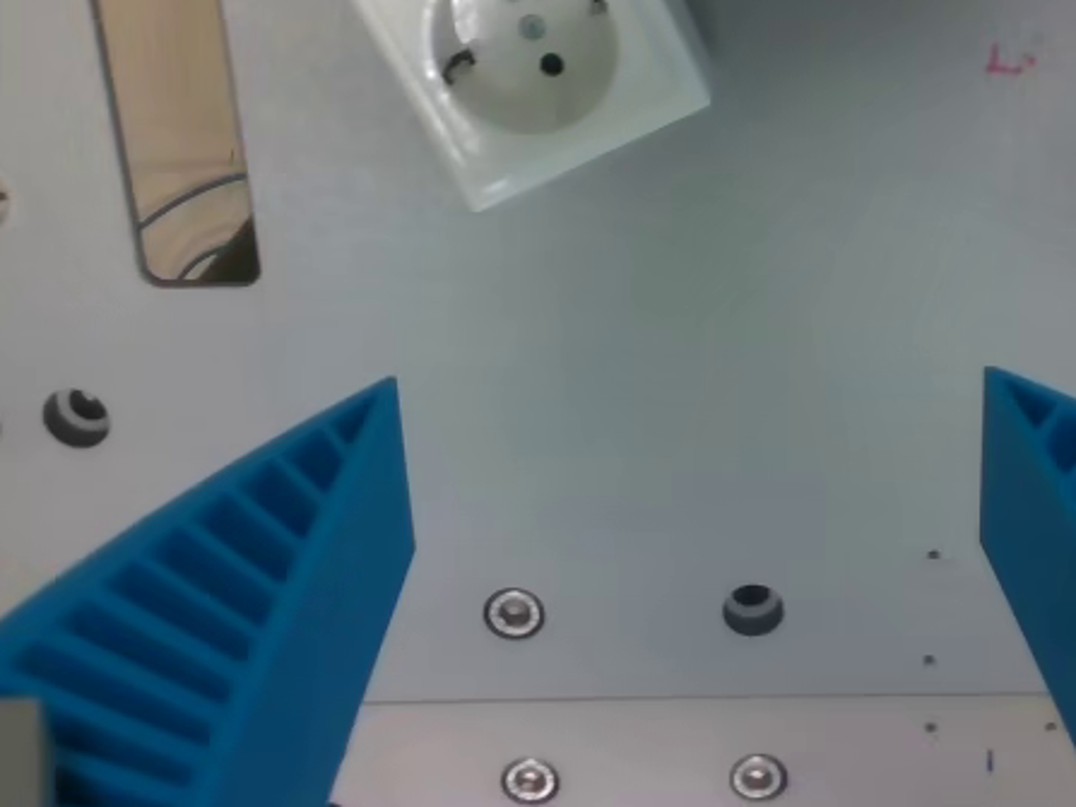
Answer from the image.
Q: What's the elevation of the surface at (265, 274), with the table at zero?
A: 0 millimeters
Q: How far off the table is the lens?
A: 361 millimeters
